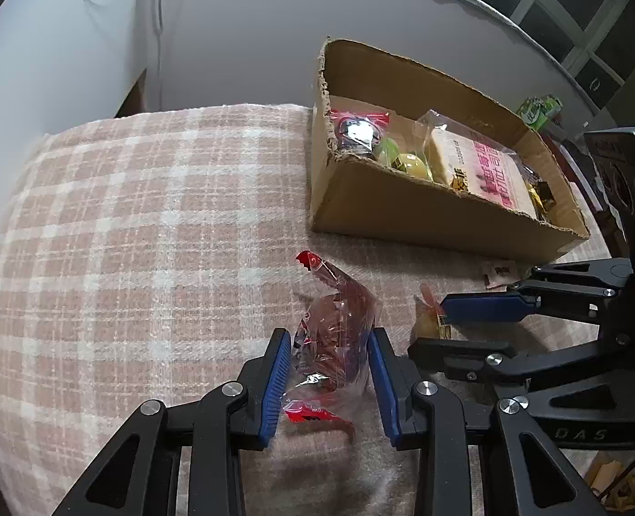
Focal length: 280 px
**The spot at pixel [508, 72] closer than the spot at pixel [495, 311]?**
no

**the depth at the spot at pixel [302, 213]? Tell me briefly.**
0.171 m from the camera.

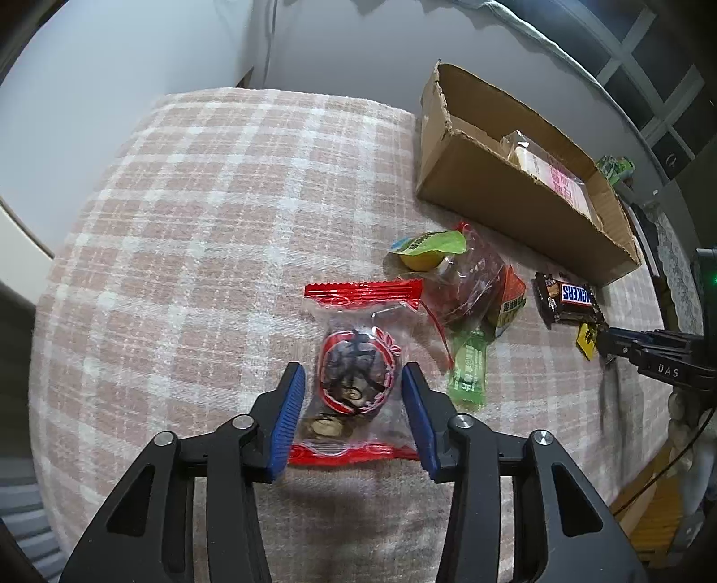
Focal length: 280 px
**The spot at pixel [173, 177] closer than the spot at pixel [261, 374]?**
no

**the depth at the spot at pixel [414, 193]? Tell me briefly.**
0.187 m from the camera.

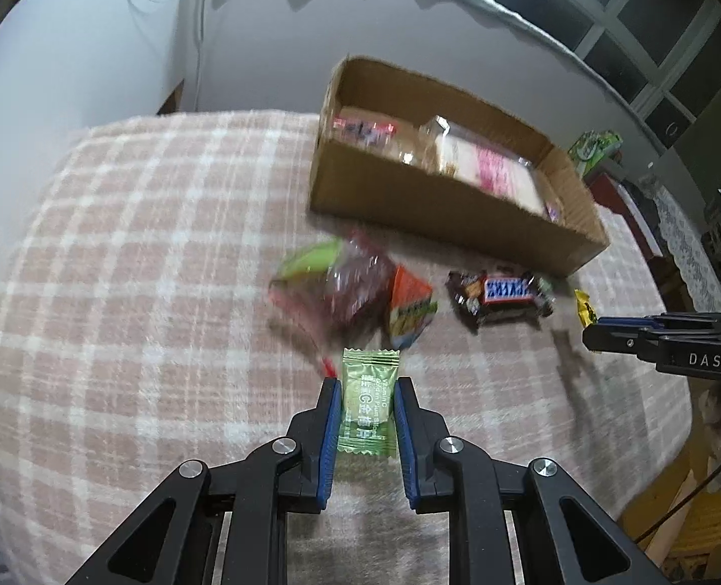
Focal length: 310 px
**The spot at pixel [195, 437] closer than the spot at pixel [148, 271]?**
yes

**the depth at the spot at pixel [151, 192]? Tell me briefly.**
0.180 m from the camera.

